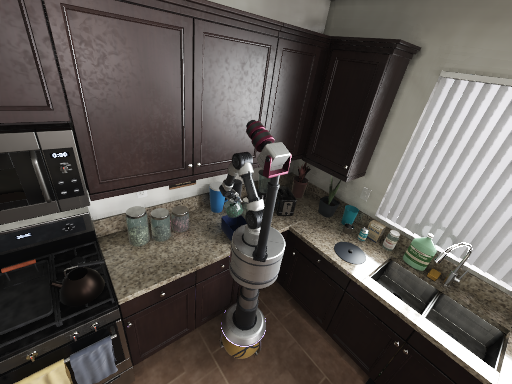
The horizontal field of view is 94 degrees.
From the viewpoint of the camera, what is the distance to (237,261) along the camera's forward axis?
1.449 metres

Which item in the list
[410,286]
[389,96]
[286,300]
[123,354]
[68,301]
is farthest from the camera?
[286,300]

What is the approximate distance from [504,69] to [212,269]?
2271 mm

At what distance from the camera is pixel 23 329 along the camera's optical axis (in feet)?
3.852

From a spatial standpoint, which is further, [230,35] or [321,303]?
[321,303]

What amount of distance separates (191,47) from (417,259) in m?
2.182

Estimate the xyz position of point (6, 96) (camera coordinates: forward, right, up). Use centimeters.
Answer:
(95.5, -99.6, 38.1)

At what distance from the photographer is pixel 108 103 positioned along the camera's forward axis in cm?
117.7

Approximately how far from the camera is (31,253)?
1485 mm

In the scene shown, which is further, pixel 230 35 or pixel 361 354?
pixel 361 354

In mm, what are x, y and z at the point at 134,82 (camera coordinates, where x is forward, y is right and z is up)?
(1204, -612, 552)

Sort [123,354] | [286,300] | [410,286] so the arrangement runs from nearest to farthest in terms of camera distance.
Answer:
[123,354], [410,286], [286,300]

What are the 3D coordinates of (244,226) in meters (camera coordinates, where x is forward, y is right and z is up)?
(1.612, -0.078, -0.233)

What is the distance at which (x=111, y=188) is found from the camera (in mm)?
1364

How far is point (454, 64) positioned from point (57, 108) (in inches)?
90.75

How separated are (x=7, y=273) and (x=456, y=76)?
3018 millimetres

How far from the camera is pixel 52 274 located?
141.3 cm

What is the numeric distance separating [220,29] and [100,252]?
5.326ft

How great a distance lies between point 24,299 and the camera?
4.129 ft

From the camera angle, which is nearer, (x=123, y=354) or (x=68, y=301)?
(x=68, y=301)

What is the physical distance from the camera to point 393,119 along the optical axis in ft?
6.357

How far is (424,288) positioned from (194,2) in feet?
8.109

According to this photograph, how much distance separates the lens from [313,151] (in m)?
2.223
